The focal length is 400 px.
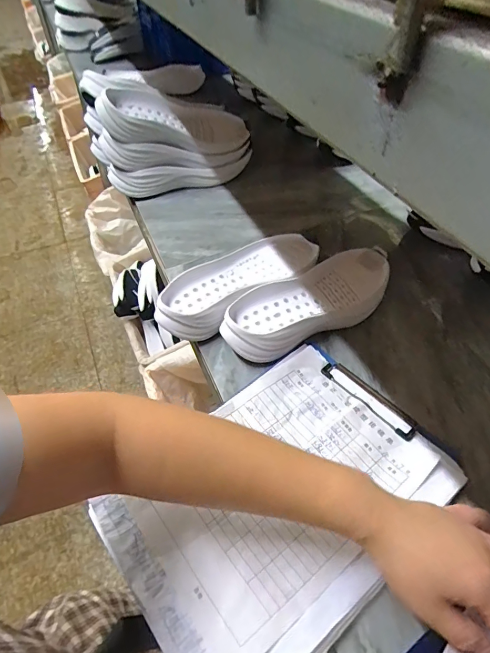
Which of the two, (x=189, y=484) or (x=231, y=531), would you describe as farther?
(x=231, y=531)

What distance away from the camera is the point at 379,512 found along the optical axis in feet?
0.932

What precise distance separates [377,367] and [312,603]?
259 mm

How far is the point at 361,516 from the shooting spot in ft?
0.927

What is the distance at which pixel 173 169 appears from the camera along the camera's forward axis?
2.536ft

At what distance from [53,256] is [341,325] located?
230.7cm

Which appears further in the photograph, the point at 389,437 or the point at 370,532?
the point at 389,437

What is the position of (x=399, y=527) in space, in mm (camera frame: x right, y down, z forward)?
(108, 140, 278)

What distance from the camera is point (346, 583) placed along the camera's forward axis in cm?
32.8

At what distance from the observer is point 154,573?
333mm

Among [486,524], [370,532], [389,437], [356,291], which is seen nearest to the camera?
[370,532]

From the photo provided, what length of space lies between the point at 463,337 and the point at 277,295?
9.55 inches

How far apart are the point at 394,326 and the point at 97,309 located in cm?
179.0

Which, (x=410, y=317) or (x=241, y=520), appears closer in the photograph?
(x=241, y=520)

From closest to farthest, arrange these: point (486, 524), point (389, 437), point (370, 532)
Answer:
point (370, 532) < point (486, 524) < point (389, 437)

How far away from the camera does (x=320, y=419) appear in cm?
43.7

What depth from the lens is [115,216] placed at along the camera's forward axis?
5.695 ft

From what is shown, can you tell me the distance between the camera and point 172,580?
0.331m

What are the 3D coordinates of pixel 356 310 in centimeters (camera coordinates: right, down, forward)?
(14.0, -2.0, 50.5)

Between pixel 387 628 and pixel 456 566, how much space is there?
10.4 centimetres

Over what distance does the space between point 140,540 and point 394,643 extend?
219mm

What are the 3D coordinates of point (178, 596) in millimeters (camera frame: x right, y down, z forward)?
(-54, 218, 323)

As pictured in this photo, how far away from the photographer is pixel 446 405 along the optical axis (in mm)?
442
